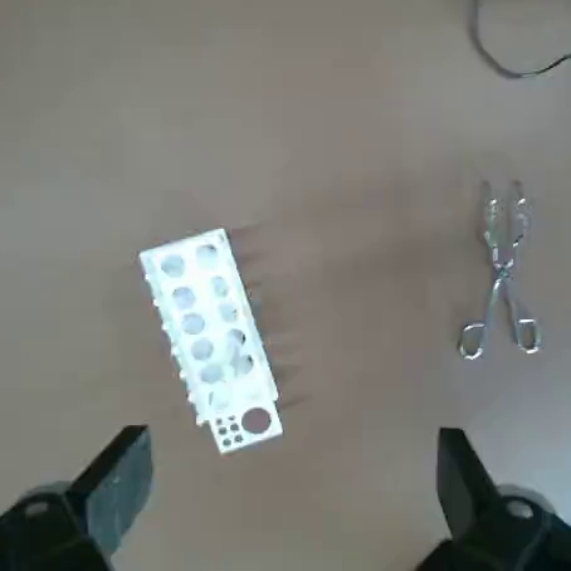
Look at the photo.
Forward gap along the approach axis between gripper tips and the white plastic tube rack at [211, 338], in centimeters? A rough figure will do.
Approximately 33 cm.
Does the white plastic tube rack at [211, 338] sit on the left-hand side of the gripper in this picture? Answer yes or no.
Yes.
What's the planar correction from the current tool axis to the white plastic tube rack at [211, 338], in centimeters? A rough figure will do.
Left 11 cm, down 6 cm.
